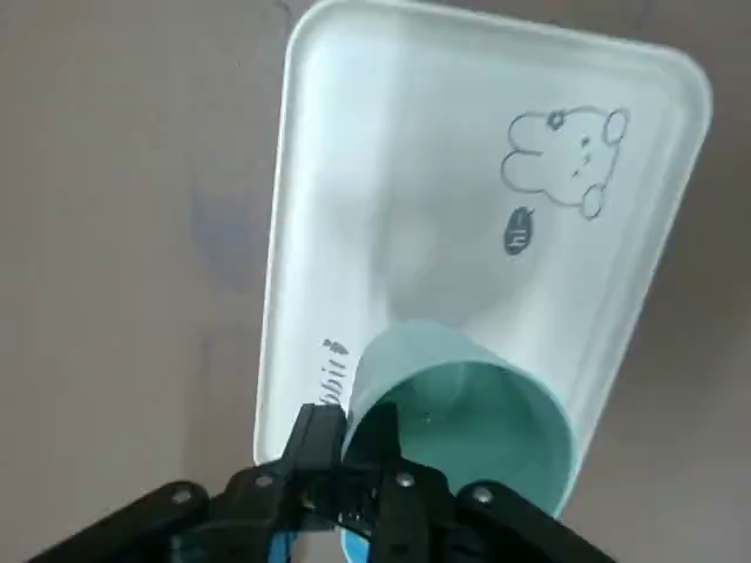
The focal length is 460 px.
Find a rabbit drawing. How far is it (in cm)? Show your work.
Location: (567, 160)
Endpoints: (508, 133), (614, 166)
Size in the image = sqrt((614 - 508)^2 + (166 - 133)^2) = 111 px
Real size: about 6.3 cm
Distance from the camera = focal length * real size / size in the image = 460 * 6.3 / 111 = 26.1 cm
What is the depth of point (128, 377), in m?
0.30
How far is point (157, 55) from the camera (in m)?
0.23
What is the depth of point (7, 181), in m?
0.26
